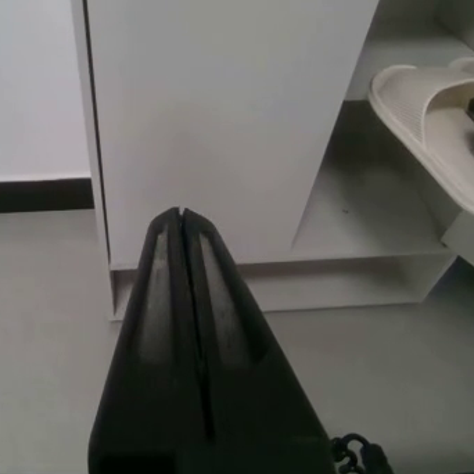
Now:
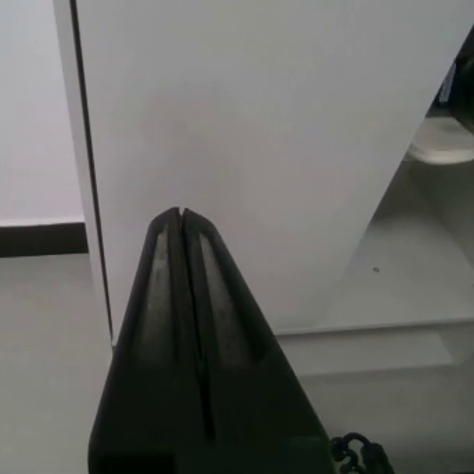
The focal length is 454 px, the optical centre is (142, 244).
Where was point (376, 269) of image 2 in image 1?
[345, 211]
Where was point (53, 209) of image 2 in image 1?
[59, 165]
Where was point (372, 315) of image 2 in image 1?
[340, 247]
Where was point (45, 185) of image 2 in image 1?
[52, 141]
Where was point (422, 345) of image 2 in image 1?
[388, 285]
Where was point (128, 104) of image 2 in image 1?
[131, 32]
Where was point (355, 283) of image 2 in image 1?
[326, 222]
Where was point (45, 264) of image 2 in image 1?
[50, 217]
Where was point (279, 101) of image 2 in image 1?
[249, 32]
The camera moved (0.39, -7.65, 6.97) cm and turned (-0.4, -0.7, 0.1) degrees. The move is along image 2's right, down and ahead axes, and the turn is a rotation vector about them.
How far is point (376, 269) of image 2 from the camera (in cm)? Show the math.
Match in image 1: (345, 211)
Lens distortion: small
With the camera's turn undone = (345, 211) rotated by (0.4, 0.7, -0.1) degrees = (352, 207)
Disparity in y = 207 − 269 = -62 px
Pixels from centre = 207 − 244 = -37 px
Depth = (focal length × move down − pixels from centre × move ahead) ÷ disparity = (454 × (-7.65) − (-37) × 6.97) ÷ (-62) = (-3473.1 − (-257.89)) ÷ (-62) = -3215.21 ÷ (-62) = 51.9 cm
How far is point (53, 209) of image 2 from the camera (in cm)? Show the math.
Match in image 1: (59, 165)
Lens distortion: small
With the camera's turn undone = (59, 165) rotated by (0.4, 0.7, -0.1) degrees = (64, 162)
Disparity in y = 162 − 209 = -47 px
Pixels from centre = 162 − 244 = -82 px
Depth = (focal length × move down − pixels from centre × move ahead) ÷ disparity = (454 × (-7.65) − (-82) × 6.97) ÷ (-47) = (-3473.1 − (-571.54)) ÷ (-47) = -2901.56 ÷ (-47) = 61.7 cm
